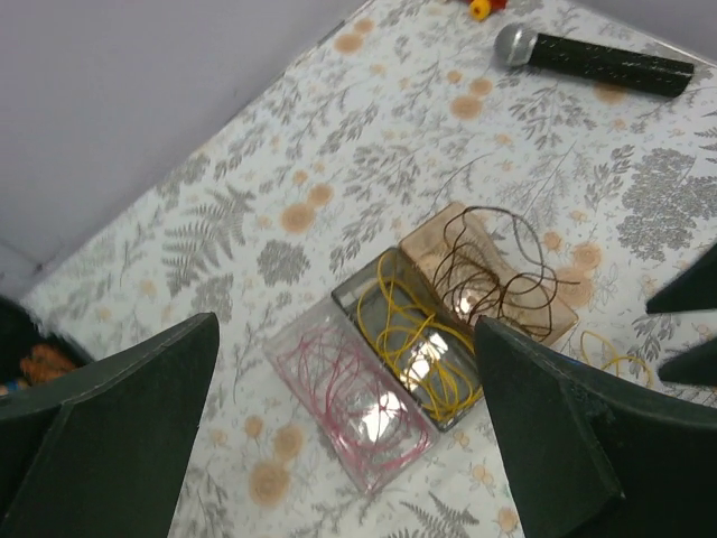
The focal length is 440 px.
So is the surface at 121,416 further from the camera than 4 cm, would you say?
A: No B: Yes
B: Yes
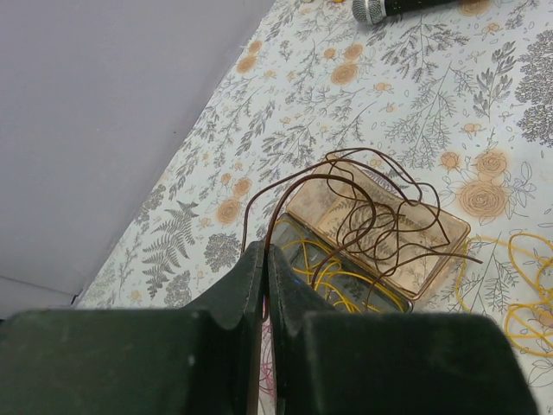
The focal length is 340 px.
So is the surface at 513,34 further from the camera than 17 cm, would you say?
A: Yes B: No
A: Yes
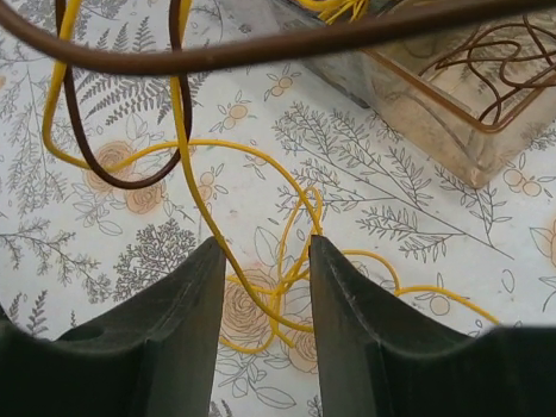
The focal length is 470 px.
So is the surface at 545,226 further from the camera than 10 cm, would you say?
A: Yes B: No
A: Yes
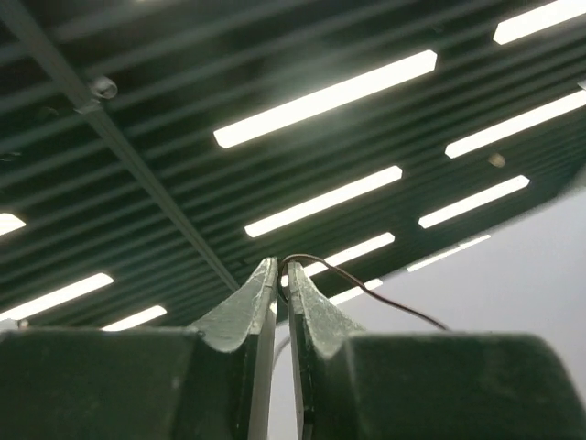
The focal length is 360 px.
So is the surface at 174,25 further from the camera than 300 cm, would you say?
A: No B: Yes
A: No
